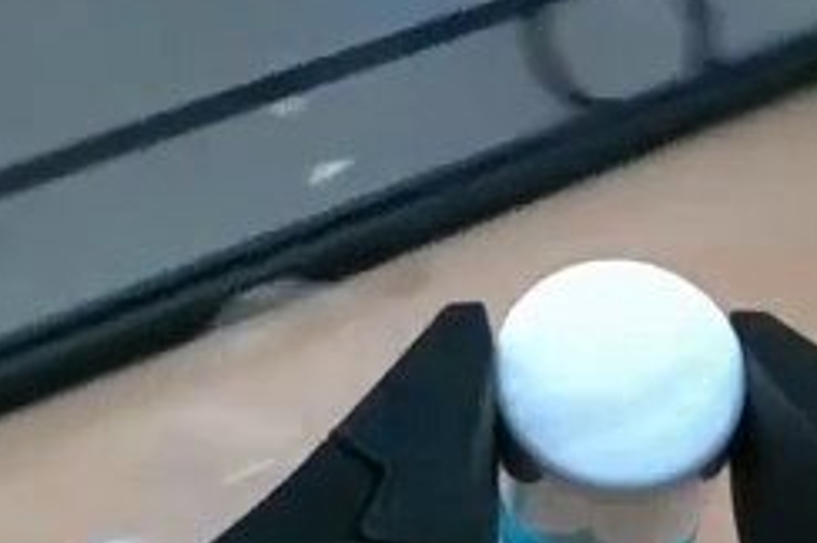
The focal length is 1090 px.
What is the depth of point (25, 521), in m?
0.352
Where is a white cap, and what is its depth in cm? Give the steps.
Location: (617, 363)
Edge pixels: (497, 375), (741, 375)
Span in the image = 741 - 497 = 244 px
Physical span: about 2.1 cm
Depth = focal length * physical span / span in the image = 1090 * 2.1 / 244 = 9.4 cm
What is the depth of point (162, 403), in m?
0.382
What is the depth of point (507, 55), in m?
1.843
